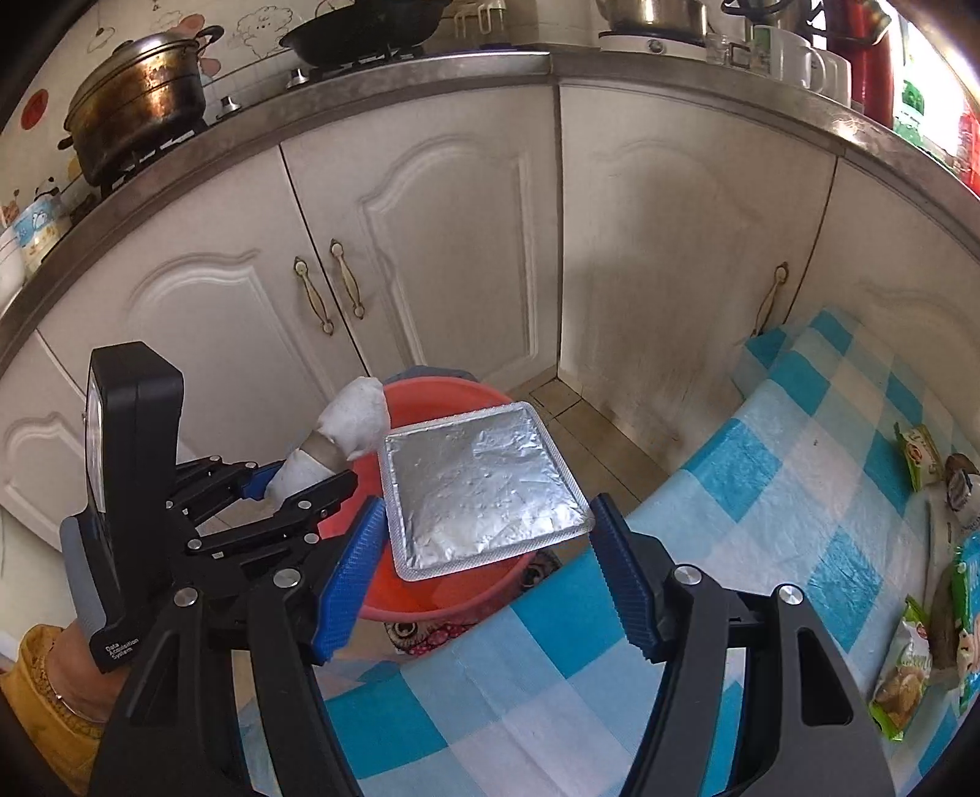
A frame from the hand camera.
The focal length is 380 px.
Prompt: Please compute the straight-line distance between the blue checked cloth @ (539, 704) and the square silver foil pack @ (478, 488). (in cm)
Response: ~9.7 cm

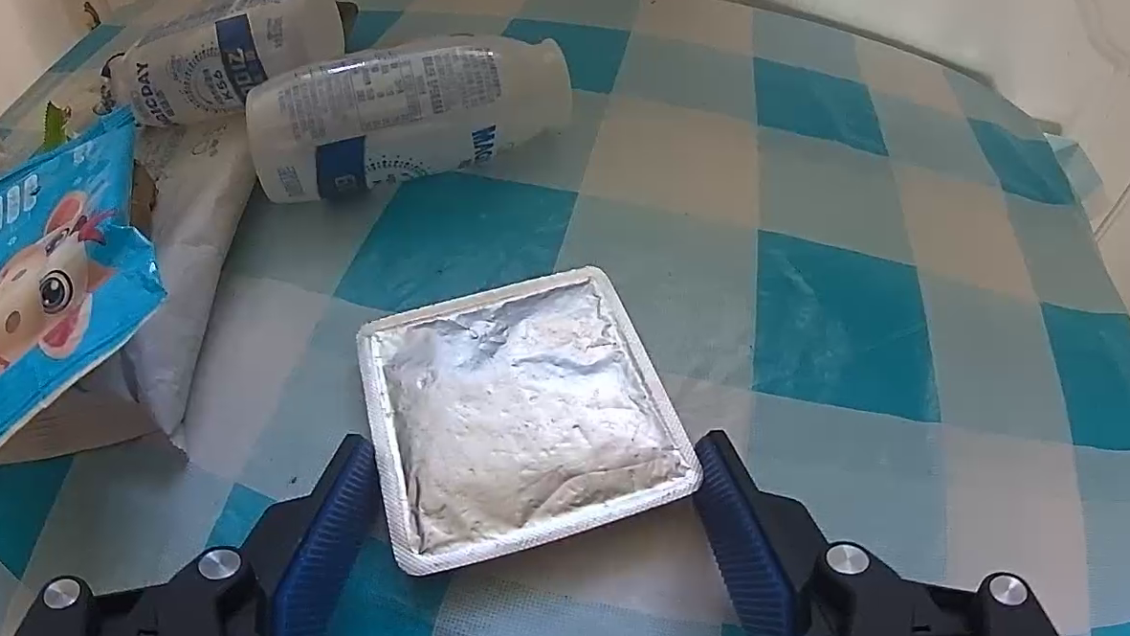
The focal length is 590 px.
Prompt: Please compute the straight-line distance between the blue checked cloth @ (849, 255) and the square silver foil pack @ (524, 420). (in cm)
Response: ~11.3 cm

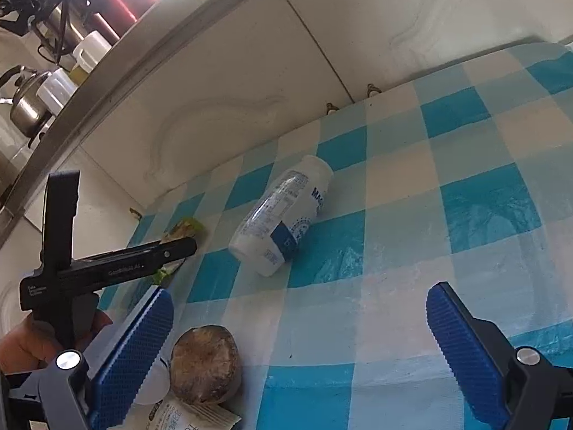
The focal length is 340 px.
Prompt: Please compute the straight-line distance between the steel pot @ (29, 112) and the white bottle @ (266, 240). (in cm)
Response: ~92.7 cm

